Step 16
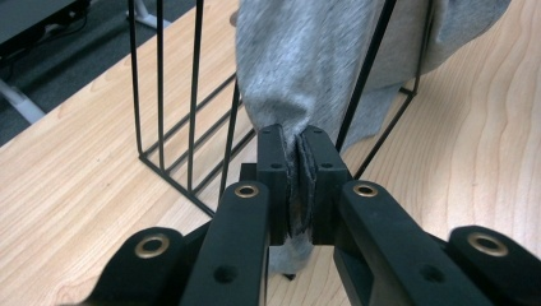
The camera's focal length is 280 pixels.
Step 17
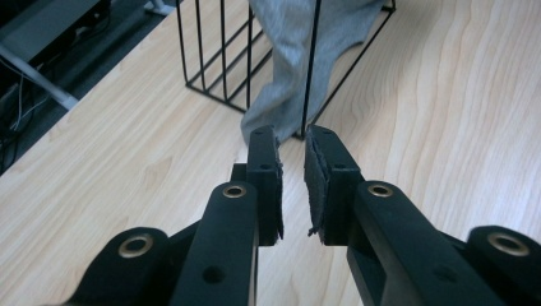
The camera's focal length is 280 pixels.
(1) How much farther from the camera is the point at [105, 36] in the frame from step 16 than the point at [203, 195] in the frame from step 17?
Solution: 125.0 centimetres
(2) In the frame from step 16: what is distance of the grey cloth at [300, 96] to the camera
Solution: 11.7 centimetres
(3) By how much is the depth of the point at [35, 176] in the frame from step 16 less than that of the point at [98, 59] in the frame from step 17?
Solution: 128.4 centimetres
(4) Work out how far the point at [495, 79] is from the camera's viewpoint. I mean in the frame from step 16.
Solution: 24.8 centimetres
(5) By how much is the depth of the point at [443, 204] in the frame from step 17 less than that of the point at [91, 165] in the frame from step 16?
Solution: 4.0 centimetres
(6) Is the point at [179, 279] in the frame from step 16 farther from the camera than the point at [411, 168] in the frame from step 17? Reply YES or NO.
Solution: NO
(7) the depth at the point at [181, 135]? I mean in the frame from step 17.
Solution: 28.1 centimetres
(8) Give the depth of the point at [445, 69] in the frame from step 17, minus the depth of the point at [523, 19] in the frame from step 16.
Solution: -3.9 centimetres
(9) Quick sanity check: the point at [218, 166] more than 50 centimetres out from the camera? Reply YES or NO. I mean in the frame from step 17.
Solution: NO
